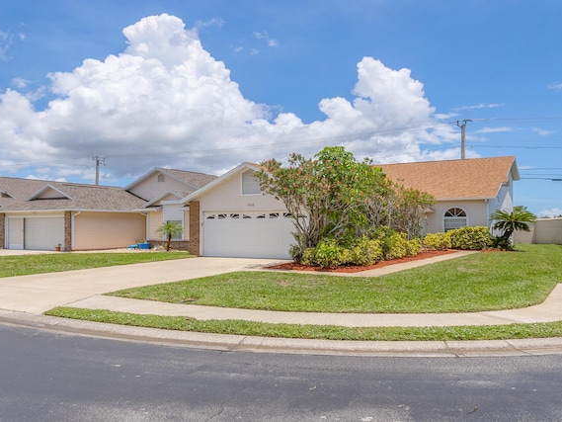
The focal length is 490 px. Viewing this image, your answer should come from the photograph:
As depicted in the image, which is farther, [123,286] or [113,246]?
[113,246]

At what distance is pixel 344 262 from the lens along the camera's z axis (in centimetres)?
1631

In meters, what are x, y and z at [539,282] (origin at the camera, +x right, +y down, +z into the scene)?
(6.63, 1.82, 12.59)

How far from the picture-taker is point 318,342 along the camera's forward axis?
286 inches

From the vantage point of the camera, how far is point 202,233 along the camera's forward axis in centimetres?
2307

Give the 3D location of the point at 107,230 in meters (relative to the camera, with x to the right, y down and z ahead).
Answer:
(-10.92, 1.24, 31.05)

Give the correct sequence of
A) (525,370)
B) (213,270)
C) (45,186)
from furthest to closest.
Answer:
(45,186) > (213,270) > (525,370)

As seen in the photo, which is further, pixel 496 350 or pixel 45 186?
pixel 45 186

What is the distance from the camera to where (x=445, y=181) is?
2790 centimetres

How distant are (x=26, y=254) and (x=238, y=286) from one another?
58.5 ft

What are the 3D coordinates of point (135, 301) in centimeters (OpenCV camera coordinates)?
(-311, 195, 1058)

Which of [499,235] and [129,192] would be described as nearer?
[499,235]

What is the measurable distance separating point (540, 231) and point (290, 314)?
98.3 ft

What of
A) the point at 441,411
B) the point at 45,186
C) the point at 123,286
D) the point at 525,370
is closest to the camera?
the point at 441,411

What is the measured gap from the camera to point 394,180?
97.9 ft

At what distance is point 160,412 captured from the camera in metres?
4.73

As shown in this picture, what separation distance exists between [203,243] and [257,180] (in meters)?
4.40

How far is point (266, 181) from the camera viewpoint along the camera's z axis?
16.9 meters

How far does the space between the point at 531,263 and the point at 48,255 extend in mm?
21129

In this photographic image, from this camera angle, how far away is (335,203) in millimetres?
17112

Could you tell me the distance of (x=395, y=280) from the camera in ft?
42.9

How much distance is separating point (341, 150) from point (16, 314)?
11.3 metres

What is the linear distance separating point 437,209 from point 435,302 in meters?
17.7
